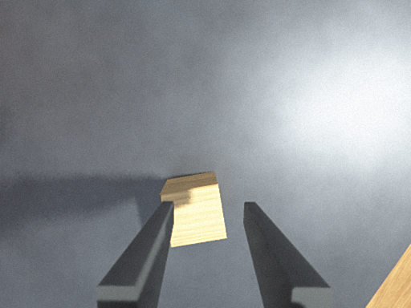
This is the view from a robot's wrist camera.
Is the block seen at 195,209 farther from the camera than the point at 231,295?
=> No.
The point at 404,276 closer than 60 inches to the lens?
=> Yes.
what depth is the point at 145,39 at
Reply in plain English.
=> Estimated at 8.5 inches.
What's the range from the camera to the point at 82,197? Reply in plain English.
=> About 9.2 inches from the camera.
